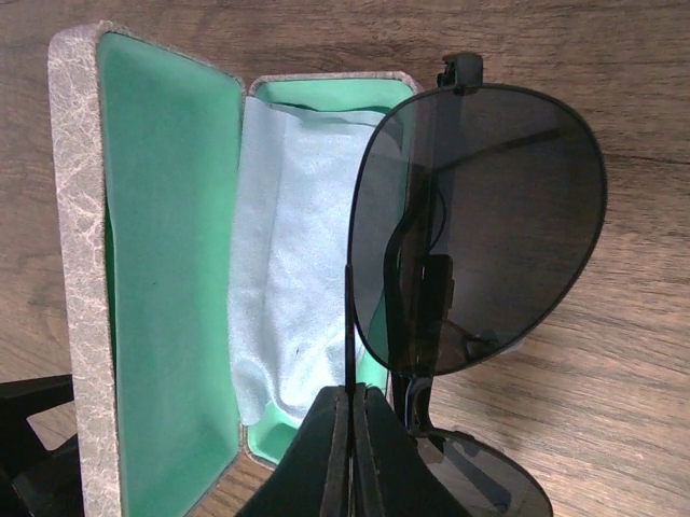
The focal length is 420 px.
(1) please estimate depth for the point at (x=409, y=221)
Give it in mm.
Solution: 103 mm.
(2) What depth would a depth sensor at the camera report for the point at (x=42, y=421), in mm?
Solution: 316 mm.
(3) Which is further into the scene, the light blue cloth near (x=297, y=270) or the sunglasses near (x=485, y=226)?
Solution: The light blue cloth.
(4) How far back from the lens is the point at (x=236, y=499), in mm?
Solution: 225 mm.
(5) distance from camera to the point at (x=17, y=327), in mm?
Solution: 307 mm.
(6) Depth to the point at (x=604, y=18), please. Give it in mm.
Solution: 116 mm.
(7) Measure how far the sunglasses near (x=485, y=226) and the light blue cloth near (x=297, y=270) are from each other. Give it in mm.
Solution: 87 mm.
